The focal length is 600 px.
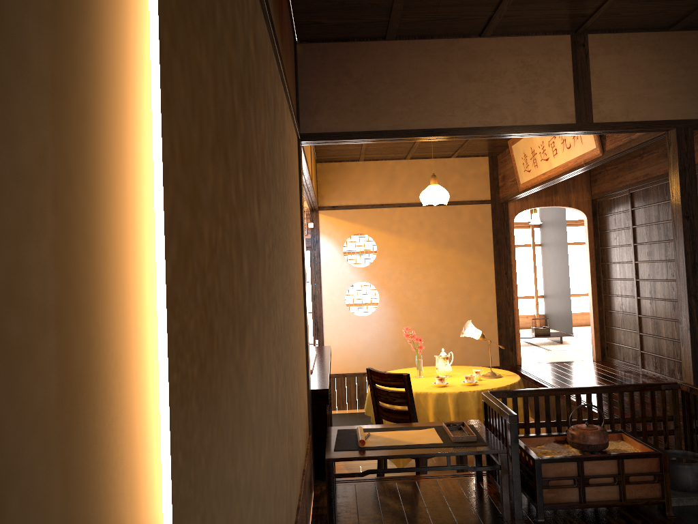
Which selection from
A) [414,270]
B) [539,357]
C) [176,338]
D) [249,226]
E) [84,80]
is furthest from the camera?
[539,357]

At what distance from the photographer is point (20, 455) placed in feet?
1.48

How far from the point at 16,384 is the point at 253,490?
0.88m

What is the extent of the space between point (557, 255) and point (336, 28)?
8.53 metres

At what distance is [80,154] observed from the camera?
0.59m

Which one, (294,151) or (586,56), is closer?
(294,151)

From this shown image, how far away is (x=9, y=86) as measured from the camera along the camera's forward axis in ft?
1.50

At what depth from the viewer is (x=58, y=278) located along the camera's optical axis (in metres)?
0.53

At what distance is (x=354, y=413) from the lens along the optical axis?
7145mm

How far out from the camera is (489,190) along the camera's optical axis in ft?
24.7

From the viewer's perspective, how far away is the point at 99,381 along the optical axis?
62 centimetres

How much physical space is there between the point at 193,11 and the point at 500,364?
711 centimetres

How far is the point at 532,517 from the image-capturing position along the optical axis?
2916mm

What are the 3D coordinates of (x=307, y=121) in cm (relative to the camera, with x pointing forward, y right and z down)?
(358, -25, -73)

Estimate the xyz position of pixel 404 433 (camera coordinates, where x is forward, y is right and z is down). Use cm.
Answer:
(325, 30, 102)

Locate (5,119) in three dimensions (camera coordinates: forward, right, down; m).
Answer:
(0.45, -0.26, -0.09)

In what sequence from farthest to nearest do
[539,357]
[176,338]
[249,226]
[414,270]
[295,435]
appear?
[539,357] > [414,270] > [295,435] > [249,226] > [176,338]

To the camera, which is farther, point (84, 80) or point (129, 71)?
point (129, 71)

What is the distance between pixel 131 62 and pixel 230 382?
0.53 metres

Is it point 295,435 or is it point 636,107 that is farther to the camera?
point 636,107

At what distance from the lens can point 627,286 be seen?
270 inches

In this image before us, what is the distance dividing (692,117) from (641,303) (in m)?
3.32

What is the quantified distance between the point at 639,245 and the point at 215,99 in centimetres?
641
